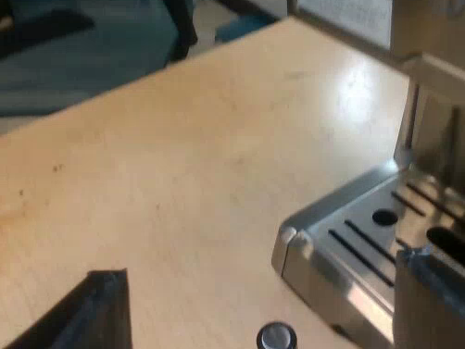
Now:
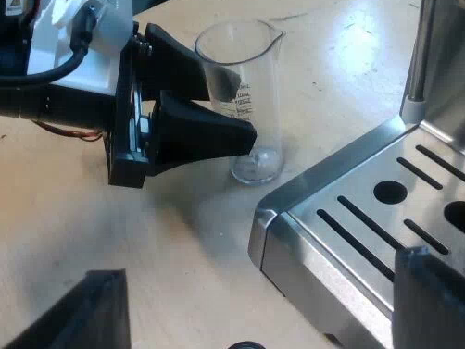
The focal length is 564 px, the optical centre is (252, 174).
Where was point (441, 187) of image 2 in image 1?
[425, 215]
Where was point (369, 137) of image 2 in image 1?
[368, 174]
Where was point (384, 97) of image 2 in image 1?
[381, 143]
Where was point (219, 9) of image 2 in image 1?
[242, 65]
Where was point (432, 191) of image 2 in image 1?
[418, 218]
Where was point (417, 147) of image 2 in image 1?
[407, 184]
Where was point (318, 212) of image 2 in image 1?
[329, 231]
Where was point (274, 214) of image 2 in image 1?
[295, 231]
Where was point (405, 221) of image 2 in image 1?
[397, 240]
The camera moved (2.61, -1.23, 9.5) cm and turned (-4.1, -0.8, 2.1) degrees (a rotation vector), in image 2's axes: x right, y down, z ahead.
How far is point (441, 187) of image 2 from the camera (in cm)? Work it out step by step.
In image 1: (425, 215)
Lens distortion: small
Without the rotation = (425, 215) rotated by (4.1, 0.8, -2.1) degrees = (434, 168)
Shift in y = 168 − 187 = -19 px
Pixels from centre = 168 − 174 = -6 px
Depth = (focal length × move down − pixels from centre × move ahead) ÷ shift = (564 × (-1.23) − (-6) × 9.5) ÷ (-19) = (-693.72 − (-57)) ÷ (-19) = -636.72 ÷ (-19) = 33.5 cm
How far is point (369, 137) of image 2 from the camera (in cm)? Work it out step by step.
In image 1: (368, 174)
Lens distortion: small
Without the rotation = (368, 174) rotated by (4.1, 0.8, -2.1) degrees = (376, 129)
Shift in y = 129 − 137 = -8 px, too small to triangulate
Depth ≈ 37.4 cm
